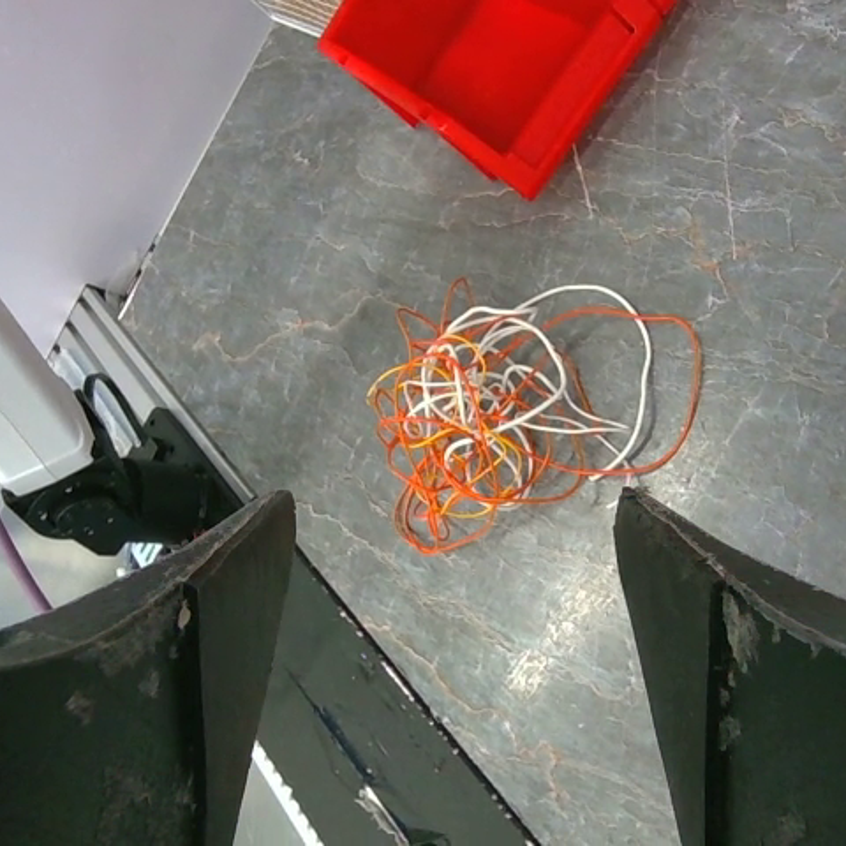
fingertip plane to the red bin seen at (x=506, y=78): 38.5 cm
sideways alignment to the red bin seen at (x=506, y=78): Right: 3.7 cm
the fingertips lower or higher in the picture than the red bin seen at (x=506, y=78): Lower
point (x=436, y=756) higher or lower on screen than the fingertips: Lower
